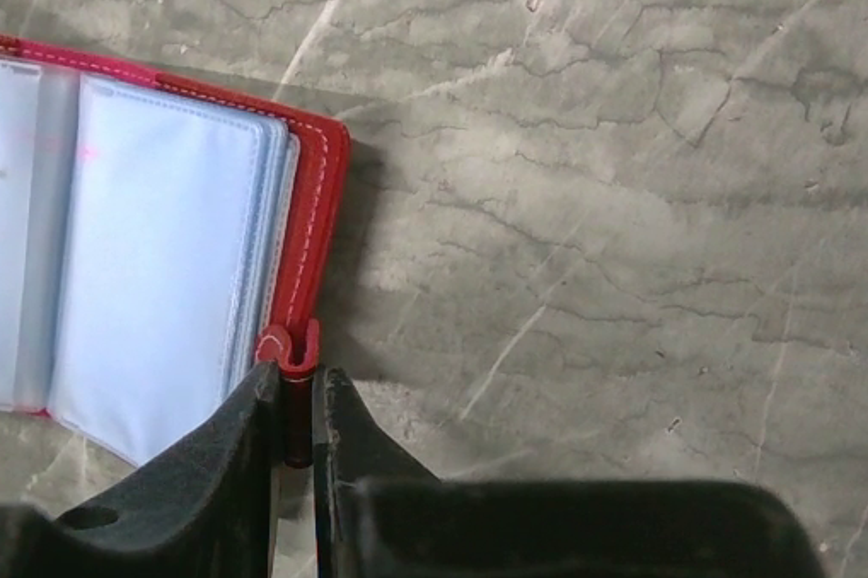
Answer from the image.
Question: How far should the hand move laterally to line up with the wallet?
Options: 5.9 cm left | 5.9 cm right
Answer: 5.9 cm left

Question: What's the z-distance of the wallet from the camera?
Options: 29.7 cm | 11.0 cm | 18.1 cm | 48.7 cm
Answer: 18.1 cm

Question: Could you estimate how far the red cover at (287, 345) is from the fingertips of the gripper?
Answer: 1.5 cm

